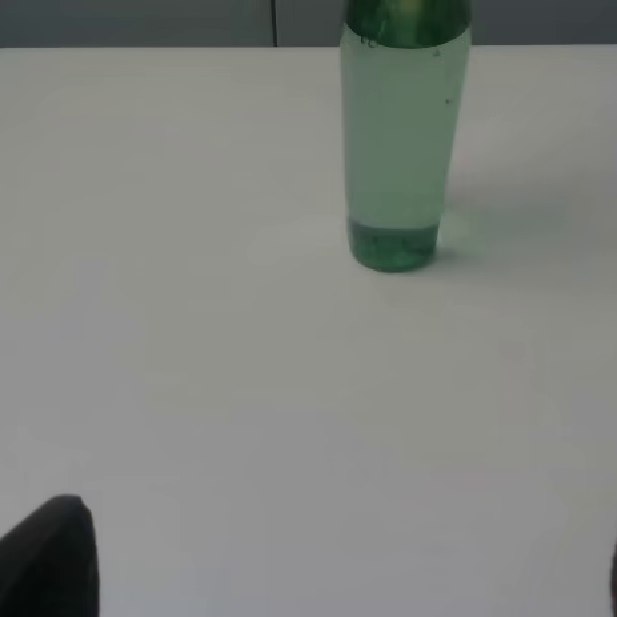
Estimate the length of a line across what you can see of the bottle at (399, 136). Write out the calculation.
Physical size ~ 5.5 cm
Endpoints: (344, 136), (453, 136)
Apparent size = 453 - 344 = 109 px
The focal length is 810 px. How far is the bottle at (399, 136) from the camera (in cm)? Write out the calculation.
Distance = focal length * physical size / apparent size = 810 * 5.5 / 109 = 40.9 cm
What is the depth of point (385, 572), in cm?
35.6
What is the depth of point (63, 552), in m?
0.100
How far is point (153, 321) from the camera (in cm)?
46.2
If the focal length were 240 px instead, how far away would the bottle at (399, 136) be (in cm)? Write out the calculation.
Distance = focal length * physical size / apparent size = 240 * 5.5 / 109 = 12.1 cm
